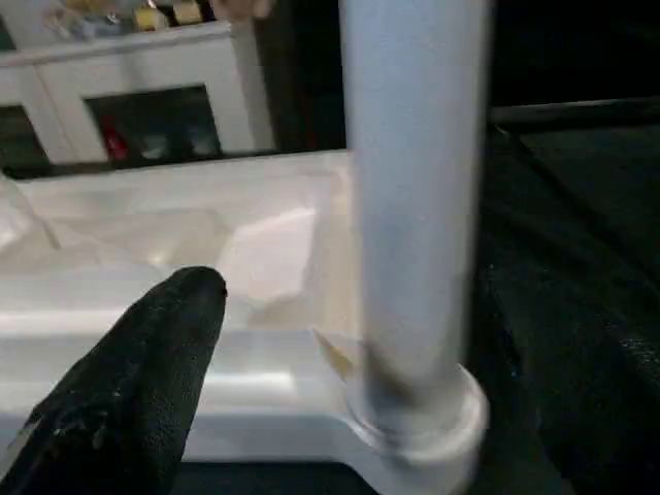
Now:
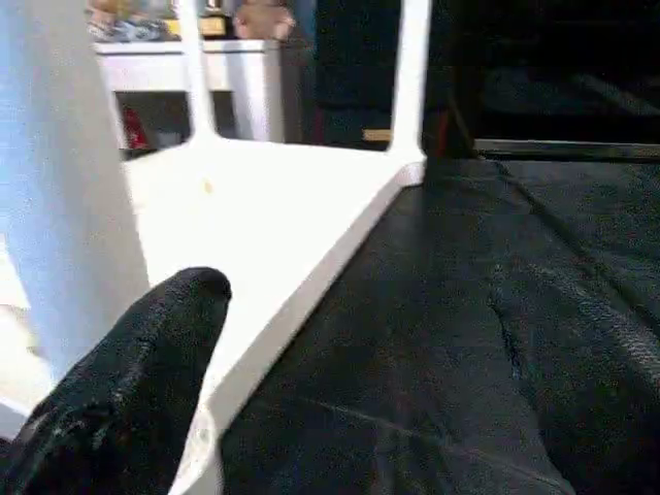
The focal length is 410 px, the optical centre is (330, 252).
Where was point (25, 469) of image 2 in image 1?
on the gripper
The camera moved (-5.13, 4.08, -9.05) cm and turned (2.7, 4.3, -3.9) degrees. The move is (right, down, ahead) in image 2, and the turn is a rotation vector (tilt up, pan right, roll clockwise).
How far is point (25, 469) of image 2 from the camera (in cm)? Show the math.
Match in image 1: it moves with the camera, so can't triangulate
Depth by eye ≈ 5.0 cm
